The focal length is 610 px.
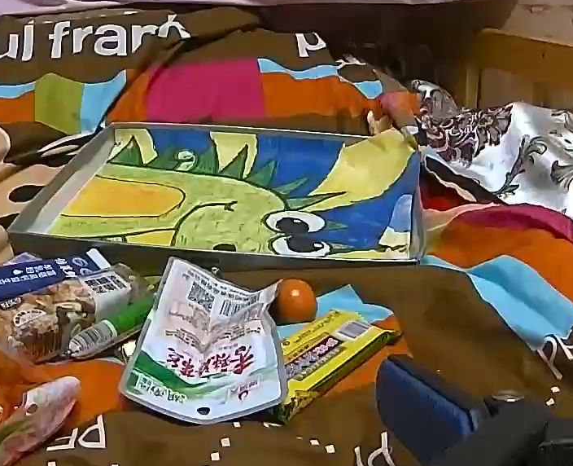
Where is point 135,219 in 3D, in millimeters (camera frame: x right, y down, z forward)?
(-144, -13, 572)

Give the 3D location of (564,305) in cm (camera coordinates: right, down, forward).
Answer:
(17.2, 4.4, 34.6)

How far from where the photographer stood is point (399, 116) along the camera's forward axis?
2.347 feet

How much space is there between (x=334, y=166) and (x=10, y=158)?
0.36 meters

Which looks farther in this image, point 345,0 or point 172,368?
point 345,0

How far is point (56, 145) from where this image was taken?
2.171ft

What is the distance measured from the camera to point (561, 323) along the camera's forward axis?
33.6cm

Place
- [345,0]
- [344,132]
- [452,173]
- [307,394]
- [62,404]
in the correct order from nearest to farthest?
1. [62,404]
2. [307,394]
3. [452,173]
4. [344,132]
5. [345,0]

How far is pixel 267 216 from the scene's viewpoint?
579 millimetres

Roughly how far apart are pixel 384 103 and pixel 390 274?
396 mm

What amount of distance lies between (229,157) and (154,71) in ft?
0.55

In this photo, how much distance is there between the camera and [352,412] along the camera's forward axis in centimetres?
30.7

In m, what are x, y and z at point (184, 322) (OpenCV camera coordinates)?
(-0.065, 0.058, 0.386)

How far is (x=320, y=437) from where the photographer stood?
11.79 inches

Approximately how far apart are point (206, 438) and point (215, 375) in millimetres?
54

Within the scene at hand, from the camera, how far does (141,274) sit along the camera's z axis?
44.0 cm

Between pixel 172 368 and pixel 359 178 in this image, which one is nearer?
pixel 172 368

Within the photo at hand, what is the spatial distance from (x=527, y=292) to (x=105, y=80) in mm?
567

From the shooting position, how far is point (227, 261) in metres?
0.47

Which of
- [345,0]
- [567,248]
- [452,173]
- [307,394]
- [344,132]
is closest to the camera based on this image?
[307,394]

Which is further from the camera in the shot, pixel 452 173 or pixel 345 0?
pixel 345 0

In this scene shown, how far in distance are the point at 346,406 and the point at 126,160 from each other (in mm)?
458

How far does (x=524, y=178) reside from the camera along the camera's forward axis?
55.6 centimetres
